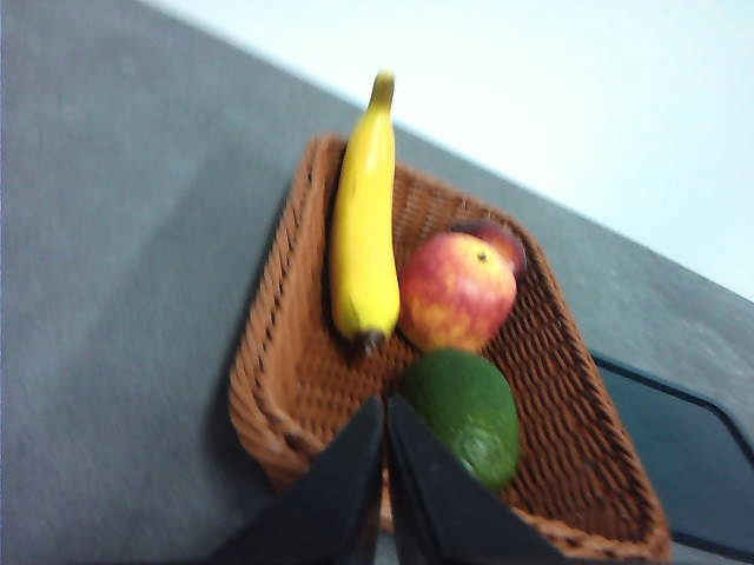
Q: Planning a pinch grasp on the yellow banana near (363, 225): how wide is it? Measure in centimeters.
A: 3.8 cm.
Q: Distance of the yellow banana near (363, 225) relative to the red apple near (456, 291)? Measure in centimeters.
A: 7.0 cm.
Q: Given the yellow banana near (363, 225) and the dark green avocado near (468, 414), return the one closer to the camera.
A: The dark green avocado.
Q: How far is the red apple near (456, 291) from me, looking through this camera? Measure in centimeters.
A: 29.9 cm.
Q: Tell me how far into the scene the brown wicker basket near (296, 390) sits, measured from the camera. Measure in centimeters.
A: 25.9 cm.
